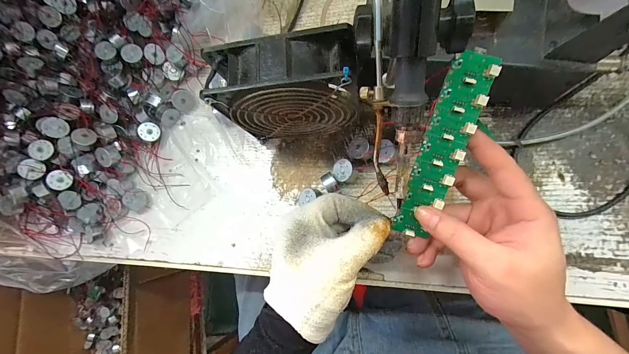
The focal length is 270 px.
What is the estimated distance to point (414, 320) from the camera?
373mm

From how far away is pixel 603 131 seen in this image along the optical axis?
25.8cm

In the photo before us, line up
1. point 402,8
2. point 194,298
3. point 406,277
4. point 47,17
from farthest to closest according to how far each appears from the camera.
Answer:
point 194,298 → point 47,17 → point 406,277 → point 402,8

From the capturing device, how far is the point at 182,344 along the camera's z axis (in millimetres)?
596

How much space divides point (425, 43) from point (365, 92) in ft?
0.152

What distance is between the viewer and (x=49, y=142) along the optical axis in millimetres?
313

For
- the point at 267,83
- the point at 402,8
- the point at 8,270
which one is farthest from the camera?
the point at 8,270

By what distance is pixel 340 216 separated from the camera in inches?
8.90

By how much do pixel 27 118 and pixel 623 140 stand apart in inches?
25.26

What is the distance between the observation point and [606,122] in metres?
0.259

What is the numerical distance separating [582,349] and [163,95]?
455 millimetres

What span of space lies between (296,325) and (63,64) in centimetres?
41.5

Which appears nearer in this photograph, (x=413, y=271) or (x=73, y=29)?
(x=413, y=271)

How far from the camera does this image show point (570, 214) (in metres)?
0.252

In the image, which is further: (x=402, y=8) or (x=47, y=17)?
(x=47, y=17)

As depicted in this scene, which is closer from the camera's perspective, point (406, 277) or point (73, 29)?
point (406, 277)

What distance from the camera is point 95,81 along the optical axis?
341mm

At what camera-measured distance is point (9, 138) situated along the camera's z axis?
31.0 cm

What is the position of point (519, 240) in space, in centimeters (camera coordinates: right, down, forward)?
(13.9, 4.3, 18.6)

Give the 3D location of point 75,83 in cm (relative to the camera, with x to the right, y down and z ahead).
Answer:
(-30.0, -11.8, 34.4)

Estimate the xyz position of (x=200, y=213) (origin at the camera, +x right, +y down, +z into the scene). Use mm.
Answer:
(-133, 43, 320)

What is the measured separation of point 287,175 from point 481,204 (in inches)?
7.44

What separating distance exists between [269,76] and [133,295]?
514 millimetres
